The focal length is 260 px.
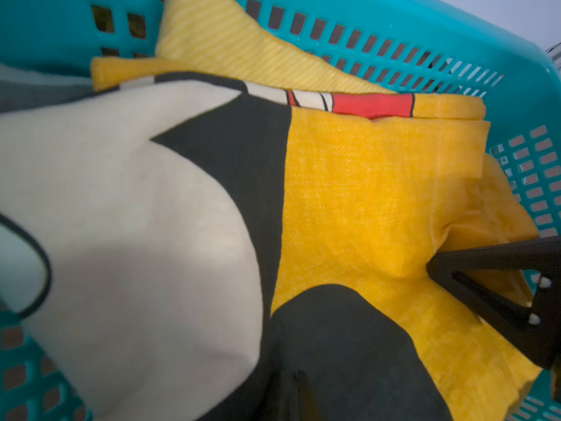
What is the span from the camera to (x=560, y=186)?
0.654 feet

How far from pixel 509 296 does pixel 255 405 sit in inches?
7.19

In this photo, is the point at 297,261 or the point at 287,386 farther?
the point at 297,261

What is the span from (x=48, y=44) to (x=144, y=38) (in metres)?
0.04

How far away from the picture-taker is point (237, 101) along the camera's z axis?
0.10 metres

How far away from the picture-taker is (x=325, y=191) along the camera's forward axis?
12.2 cm

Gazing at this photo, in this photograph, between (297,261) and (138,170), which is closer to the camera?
(138,170)

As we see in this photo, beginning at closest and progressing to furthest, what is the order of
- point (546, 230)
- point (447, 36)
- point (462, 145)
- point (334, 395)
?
point (334, 395)
point (447, 36)
point (462, 145)
point (546, 230)

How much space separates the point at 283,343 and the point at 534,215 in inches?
9.94

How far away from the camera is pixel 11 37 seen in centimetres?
10.3

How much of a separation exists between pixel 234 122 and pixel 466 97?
185 millimetres

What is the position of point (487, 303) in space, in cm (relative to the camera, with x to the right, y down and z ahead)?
(12.6, 5.3, 15.0)

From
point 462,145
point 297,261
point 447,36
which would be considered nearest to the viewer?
point 297,261

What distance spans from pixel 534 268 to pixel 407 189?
0.07 metres

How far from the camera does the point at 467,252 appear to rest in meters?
0.16

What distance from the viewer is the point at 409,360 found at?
12.1 centimetres

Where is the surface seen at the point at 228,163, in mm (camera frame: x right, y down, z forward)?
(-17, -15, 88)

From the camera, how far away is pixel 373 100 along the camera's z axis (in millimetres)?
146

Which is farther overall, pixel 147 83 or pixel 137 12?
pixel 137 12

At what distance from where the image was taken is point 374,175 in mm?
138

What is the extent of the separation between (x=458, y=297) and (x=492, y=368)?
0.04 metres

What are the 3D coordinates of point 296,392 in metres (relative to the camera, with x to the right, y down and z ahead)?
(0.005, 0.051, 0.075)

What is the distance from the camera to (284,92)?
11.5cm
